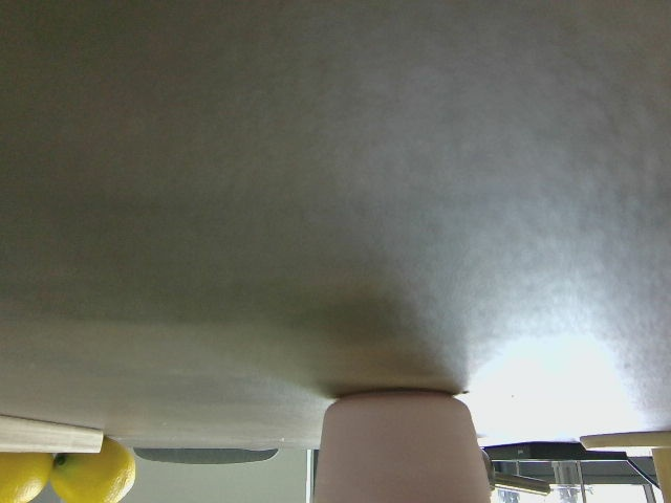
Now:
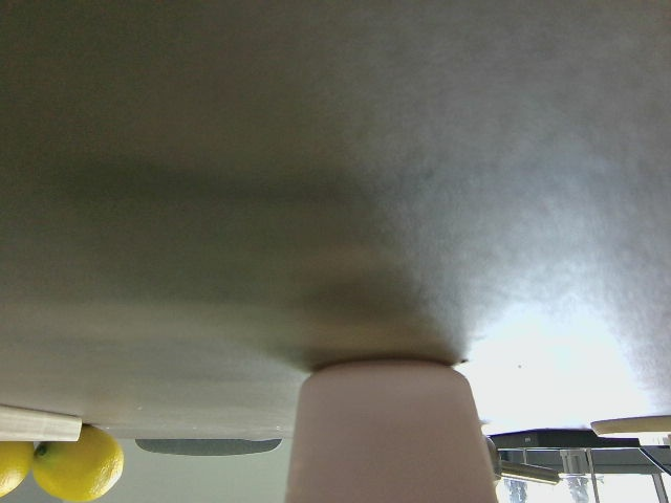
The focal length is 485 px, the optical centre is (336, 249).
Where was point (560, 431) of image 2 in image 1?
[551, 443]
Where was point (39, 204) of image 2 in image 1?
[182, 304]
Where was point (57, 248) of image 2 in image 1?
[178, 326]
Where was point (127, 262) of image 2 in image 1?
[224, 333]
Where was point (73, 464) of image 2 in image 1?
[90, 474]
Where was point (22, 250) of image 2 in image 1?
[152, 327]
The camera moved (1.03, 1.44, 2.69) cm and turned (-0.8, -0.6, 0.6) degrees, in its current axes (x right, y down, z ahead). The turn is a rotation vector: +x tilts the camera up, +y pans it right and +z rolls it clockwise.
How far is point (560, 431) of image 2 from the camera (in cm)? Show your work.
Same point in image 1: (551, 443)
Lens distortion: small
Corrected for the turn = (551, 443) rotated by (0.8, 0.6, -0.6) degrees = (558, 434)
Disparity in y = 434 - 431 = 3 px, too small to triangulate
Depth ~ 59.1 cm
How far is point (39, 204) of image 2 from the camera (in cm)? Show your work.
Same point in image 1: (182, 304)
Lens distortion: small
Corrected for the turn = (182, 304) rotated by (0.8, 0.6, -0.6) degrees = (188, 299)
Disparity in x = 188 - 39 = 149 px
Pixels from centre = 188 - 336 = -148 px
Depth = (focal length * move right - pixels from centre * move ahead) / disparity = (485 * 1.03 - (-148) * 2.69) / 149 = (499.55 - (-398.12)) / 149 = 897.67 / 149 = 6.0 cm
